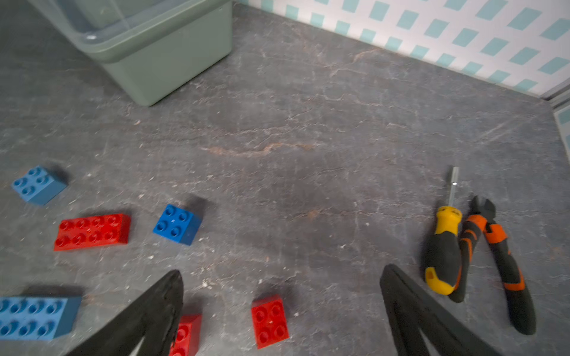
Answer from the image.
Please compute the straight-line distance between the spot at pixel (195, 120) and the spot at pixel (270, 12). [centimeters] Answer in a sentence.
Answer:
A straight line from the spot at pixel (195, 120) to the spot at pixel (270, 12) would be 30.0 cm long.
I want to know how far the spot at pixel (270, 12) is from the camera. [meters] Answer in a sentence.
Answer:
Looking through the camera, the spot at pixel (270, 12) is about 0.440 m away.
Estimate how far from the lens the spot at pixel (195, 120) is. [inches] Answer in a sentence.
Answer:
Seen from the camera, the spot at pixel (195, 120) lies at a depth of 12.6 in.
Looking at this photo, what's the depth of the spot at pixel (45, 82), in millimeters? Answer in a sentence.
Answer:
In this image, the depth of the spot at pixel (45, 82) is roughly 317 mm.
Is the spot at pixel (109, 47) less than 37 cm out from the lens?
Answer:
Yep
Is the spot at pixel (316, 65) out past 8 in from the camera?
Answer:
Yep
